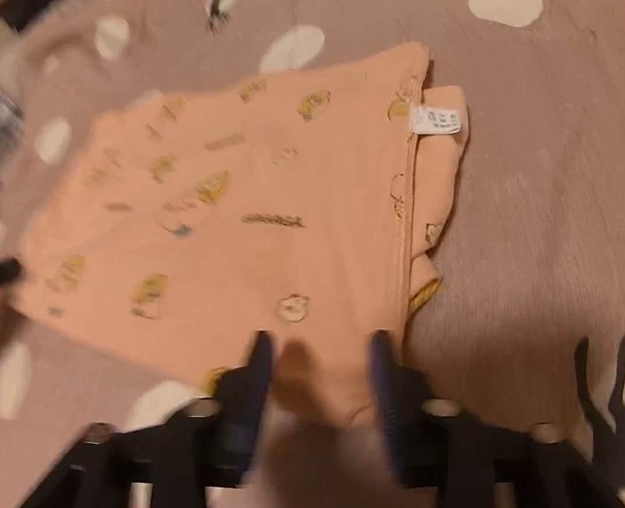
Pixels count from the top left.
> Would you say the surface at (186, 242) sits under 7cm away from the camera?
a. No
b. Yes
a
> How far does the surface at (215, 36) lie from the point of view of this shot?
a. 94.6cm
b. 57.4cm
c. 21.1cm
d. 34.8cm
d
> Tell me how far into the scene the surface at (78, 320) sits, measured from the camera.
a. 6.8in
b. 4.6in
a
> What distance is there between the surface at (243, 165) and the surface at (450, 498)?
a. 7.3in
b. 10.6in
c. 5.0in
a
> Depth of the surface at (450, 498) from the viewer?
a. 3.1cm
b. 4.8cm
b
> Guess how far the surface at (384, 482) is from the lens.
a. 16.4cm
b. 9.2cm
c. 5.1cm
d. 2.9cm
b
